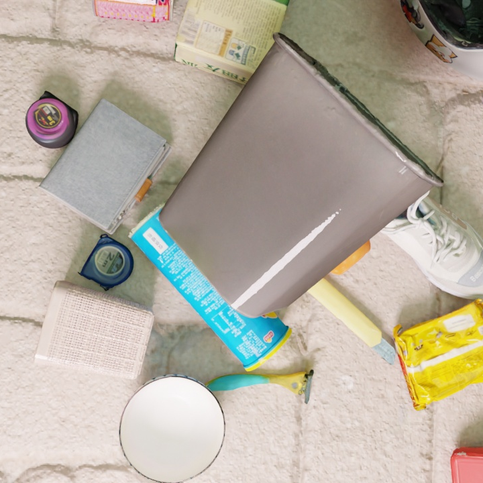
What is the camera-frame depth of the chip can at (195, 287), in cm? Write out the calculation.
Edge pixels: (140, 221), (273, 354)
Real size across the view ≈ 21.9 cm
Size in pixels = √((273 − 140)² + (354 − 221)²) = 188 px
Focal length ≈ 620 px
Depth = focal length × real size ÷ size in pixels = 620 × 21.9 ÷ 188 = 72.2 cm
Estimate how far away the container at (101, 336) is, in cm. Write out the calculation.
Edge pixels: (44, 319), (148, 345)
Real size across the view ≈ 12.0 cm
Size in pixels = √((148 − 44)² + (345 − 319)²) = 107 px
Depth = focal length × real size ÷ size in pixels = 620 × 12.0 ÷ 107 = 69.5 cm
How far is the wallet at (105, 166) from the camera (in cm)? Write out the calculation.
Edge pixels: (138, 120), (74, 211)
Real size across the view ≈ 13.1 cm
Size in pixels = √((138 − 74)² + (211 − 120)²) = 111 px
Depth = focal length × real size ÷ size in pixels = 620 × 13.1 ÷ 111 = 73.2 cm
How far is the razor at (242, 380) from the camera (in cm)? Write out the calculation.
Edge pixels: (206, 384), (309, 398)
Real size across the view ≈ 12.4 cm
Size in pixels = √((309 − 206)² + (398 − 384)²) = 104 px
Depth = focal length × real size ÷ size in pixels = 620 × 12.4 ÷ 104 = 73.9 cm
